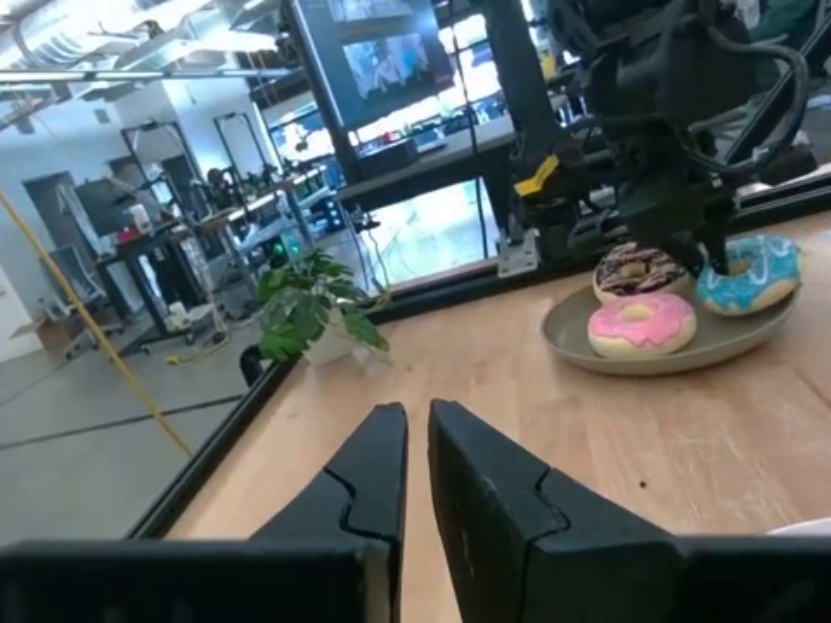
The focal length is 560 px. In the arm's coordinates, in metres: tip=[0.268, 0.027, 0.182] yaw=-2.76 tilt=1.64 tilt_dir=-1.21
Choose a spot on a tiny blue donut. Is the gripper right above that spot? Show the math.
Tiny blue donut: pixel (736, 295)
Spot straight below the gripper: below the picture
Error right in the picture ≈ 0.249 m
Error up in the picture ≈ 0.325 m
Picture right, in the arm's axes = (cos(yaw), sin(yaw)) = (cos(-2.76), sin(-2.76)) = (-0.928, -0.372)
Picture up, in the arm's axes = (-sin(yaw), cos(yaw)) = (0.372, -0.928)
Move = error right · picture right + error up · picture up = 0.249 · (-0.928, -0.372) + 0.325 · (0.372, -0.928) = (-0.110, -0.394) m
New position = tip + move = (0.268, 0.027) + (-0.110, -0.394) = (0.158, -0.367) m
Distance to move = √((-0.110)² + (-0.394)²) = 0.409 m
Lined up (within 0.02 m)? 0.409 ≥ 0.02, so no
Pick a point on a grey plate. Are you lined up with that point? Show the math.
Grey plate: pixel (727, 336)
Spot straight below the gripper: below the picture
Error right in the picture ≈ 0.228 m
Error up in the picture ≈ 0.307 m
Picture right, in the arm's axes = (cos(yaw), sin(yaw)) = (cos(-2.76), sin(-2.76)) = (-0.928, -0.372)
Picture up, in the arm's axes = (-sin(yaw), cos(yaw)) = (0.372, -0.928)
Move = error right · picture right + error up · picture up = 0.228 · (-0.928, -0.372) + 0.307 · (0.372, -0.928) = (-0.097, -0.370) m
New position = tip + move = (0.268, 0.027) + (-0.097, -0.370) = (0.171, -0.343) m
Distance to move = √((-0.097)² + (-0.370)²) = 0.383 m
Lined up (within 0.02 m)? 0.383 ≥ 0.02, so no
